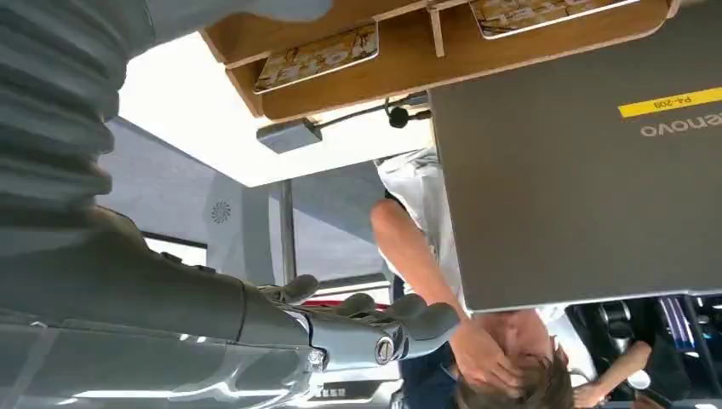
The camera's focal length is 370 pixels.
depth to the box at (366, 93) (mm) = 180
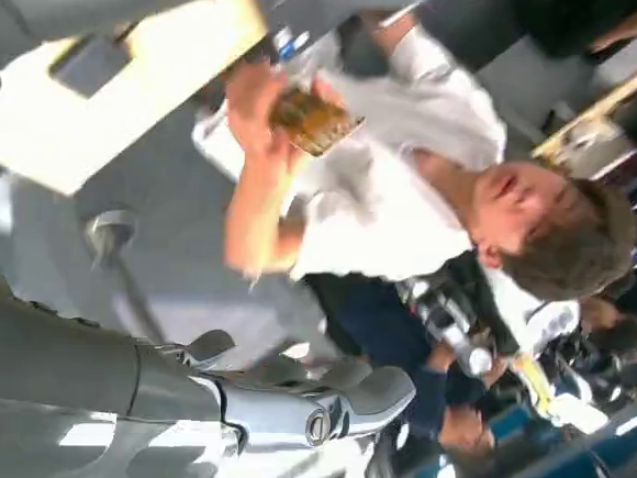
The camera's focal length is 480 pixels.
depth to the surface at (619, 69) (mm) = 2406
